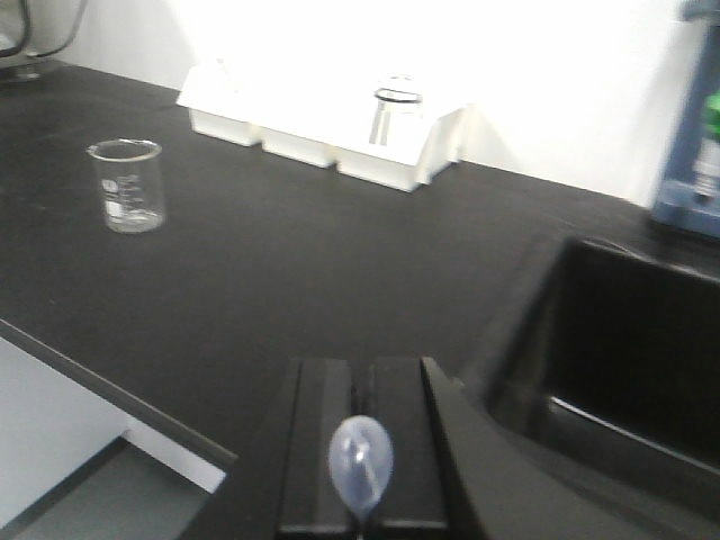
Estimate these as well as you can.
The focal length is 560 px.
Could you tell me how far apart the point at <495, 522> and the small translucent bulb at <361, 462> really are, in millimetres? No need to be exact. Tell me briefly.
25 mm or so.
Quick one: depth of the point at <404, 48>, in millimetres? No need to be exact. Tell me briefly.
Roughly 968 mm.
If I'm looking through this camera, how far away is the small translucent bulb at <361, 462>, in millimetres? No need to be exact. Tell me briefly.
Somewhere near 89 mm.
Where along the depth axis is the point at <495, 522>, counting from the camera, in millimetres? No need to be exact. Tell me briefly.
Maybe 70 mm.
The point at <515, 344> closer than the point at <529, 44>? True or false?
true
